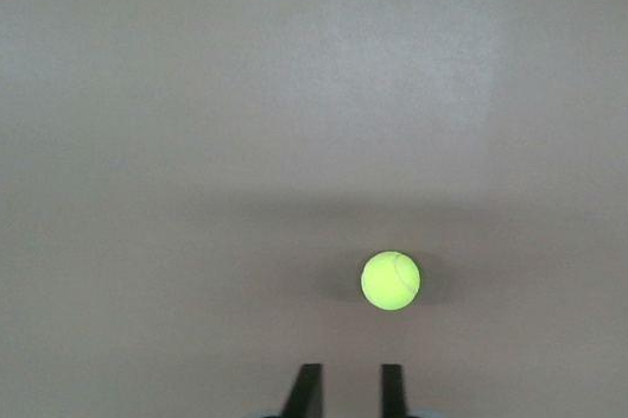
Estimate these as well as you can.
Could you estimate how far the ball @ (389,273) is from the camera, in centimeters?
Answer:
Estimated at 47.1 centimeters.
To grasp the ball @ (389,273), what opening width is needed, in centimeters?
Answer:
Close to 6.1 centimeters.
